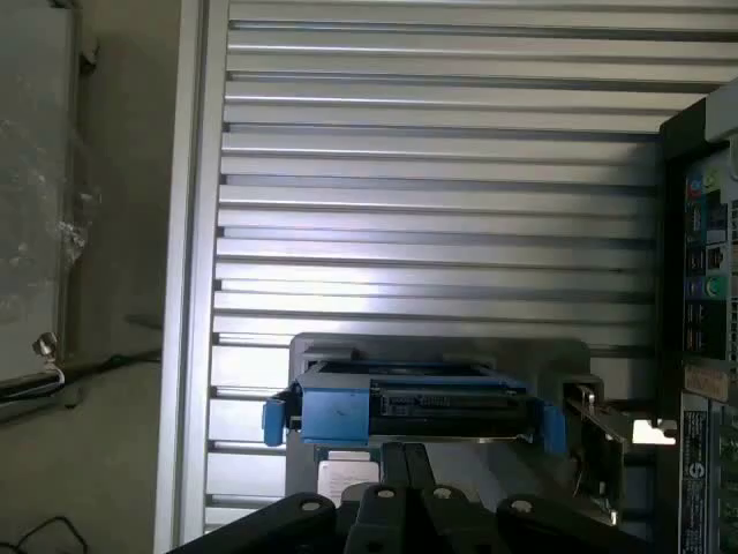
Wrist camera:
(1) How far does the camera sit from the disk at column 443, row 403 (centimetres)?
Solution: The disk at column 443, row 403 sits about 18.1 cm away.
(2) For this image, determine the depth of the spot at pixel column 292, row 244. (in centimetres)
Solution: It's roughly 33.9 cm from the lens.
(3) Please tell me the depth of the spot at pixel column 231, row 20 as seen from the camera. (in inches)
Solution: Estimated at 13.8 in.
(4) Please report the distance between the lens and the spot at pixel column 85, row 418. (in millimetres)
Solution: 1176 mm, roughly.
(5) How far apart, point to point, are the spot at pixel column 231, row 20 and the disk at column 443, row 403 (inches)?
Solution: About 13.1 in, straight-line.
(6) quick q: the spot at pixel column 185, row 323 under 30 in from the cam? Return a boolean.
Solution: true
